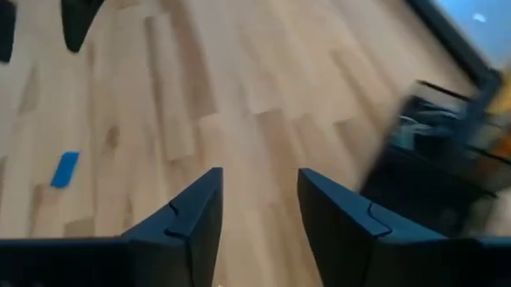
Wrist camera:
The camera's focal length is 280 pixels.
Suppose you drive the end effector forward by 0.1 metres. Would you still come up short of the small blue eraser at column 69, row 159? True or false? True
left/right distance from the fingertips to the small blue eraser at column 69, row 159
Measure in meters. 0.237 metres to the left
